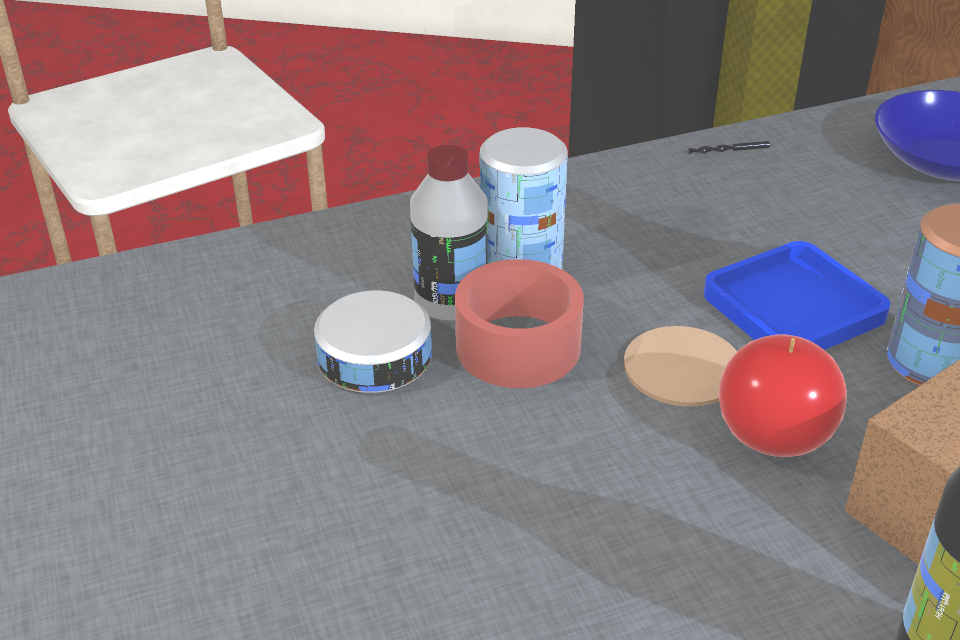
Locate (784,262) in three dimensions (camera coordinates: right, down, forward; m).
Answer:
(0.250, -0.047, 0.990)

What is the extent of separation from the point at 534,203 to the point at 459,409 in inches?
6.51

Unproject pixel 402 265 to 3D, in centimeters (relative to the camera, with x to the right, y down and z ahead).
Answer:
(-6.4, -4.5, 99.5)

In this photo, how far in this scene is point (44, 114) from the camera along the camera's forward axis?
2.10 m

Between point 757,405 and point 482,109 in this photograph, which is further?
point 482,109

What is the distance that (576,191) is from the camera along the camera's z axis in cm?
108.3

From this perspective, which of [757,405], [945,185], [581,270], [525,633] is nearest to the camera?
[525,633]

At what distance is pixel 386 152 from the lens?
2.90 m

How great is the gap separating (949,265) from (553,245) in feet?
0.94

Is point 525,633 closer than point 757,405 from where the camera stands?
Yes

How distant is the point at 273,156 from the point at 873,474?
1447 millimetres

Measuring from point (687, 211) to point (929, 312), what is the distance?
0.896 feet

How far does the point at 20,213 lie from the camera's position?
269.3cm

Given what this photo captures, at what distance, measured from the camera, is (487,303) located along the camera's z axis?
3.027 feet

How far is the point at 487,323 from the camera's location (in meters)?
0.86

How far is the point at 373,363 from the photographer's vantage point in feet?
2.78

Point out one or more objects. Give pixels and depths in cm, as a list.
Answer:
- bottle [446,230]: 88.5 cm
- coaster [678,365]: 88.6 cm

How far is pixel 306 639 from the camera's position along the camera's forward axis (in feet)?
2.30
